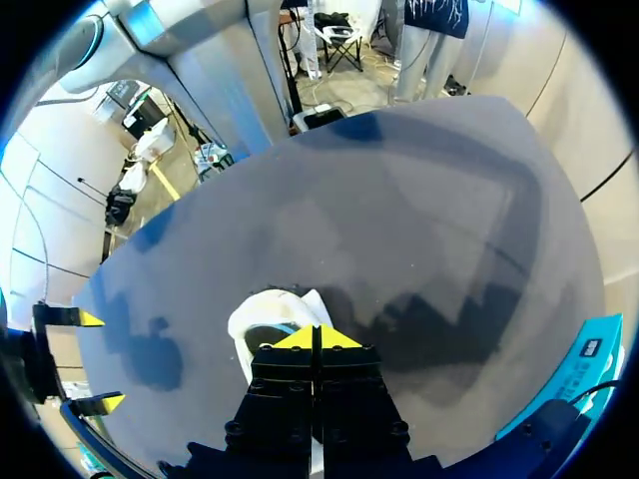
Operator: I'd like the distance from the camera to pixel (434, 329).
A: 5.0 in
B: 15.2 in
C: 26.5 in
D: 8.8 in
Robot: D
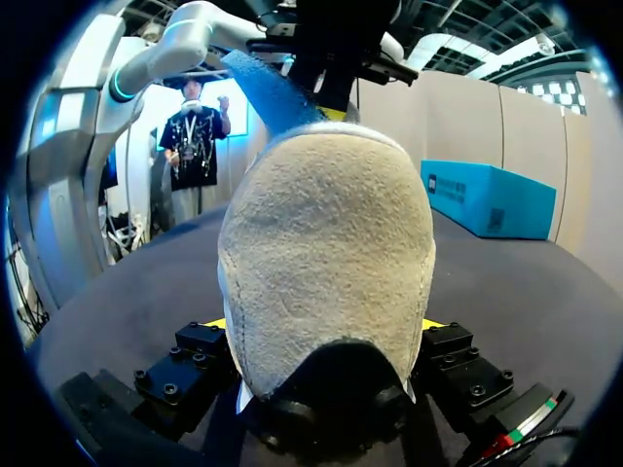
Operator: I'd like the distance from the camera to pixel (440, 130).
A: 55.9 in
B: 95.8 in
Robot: A
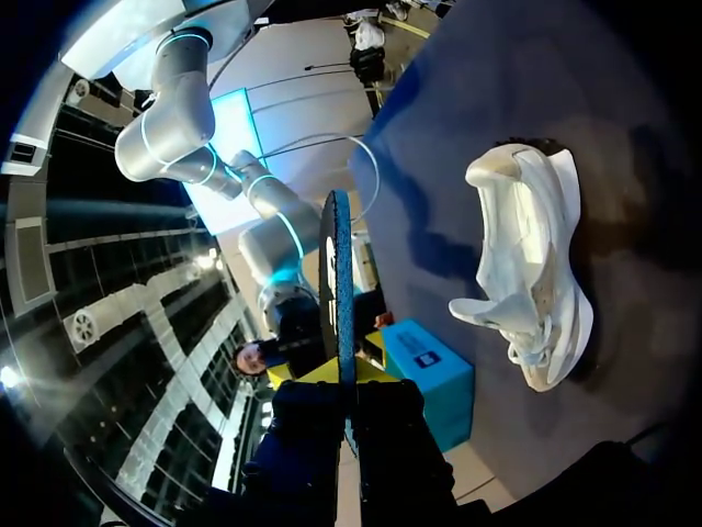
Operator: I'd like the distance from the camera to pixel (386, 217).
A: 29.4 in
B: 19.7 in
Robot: A
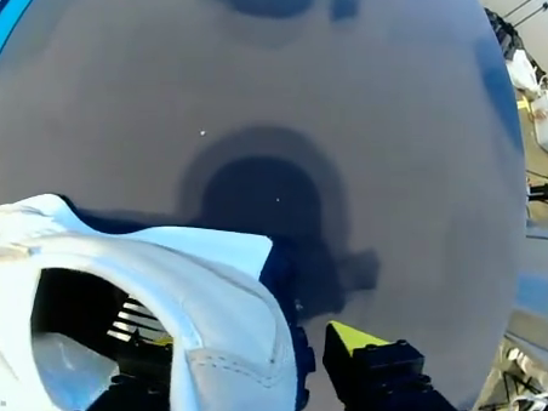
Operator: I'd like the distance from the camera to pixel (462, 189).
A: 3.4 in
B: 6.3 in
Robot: B
